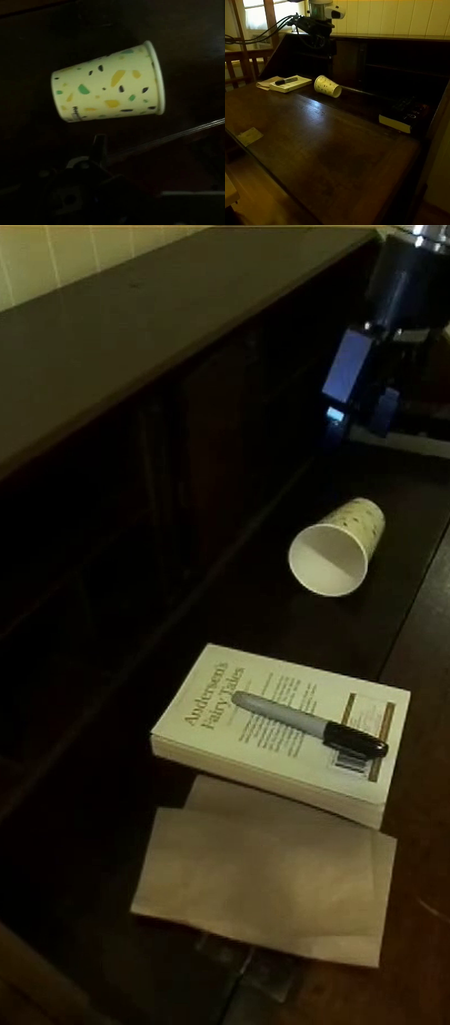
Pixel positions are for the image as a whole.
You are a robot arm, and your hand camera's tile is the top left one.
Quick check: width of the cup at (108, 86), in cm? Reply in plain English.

A gripper closing on the cup at (108, 86) needs an opening of about 6.4 centimeters.

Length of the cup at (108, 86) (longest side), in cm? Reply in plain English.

The longest visible dimension of the cup at (108, 86) is 11.0 centimeters.

